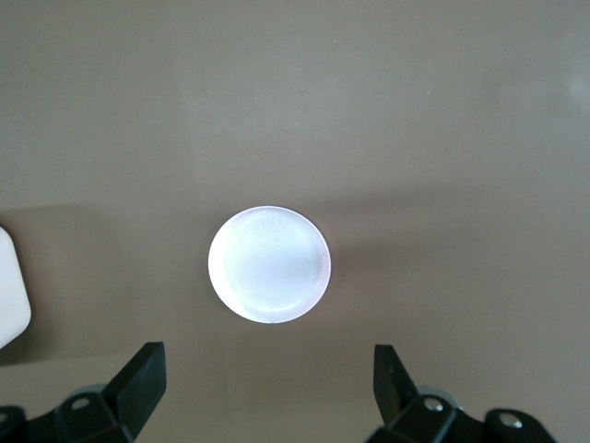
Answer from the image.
Please work out how wide the plate at (269,254) is. Report lengths in m.
I'd estimate 0.185 metres.
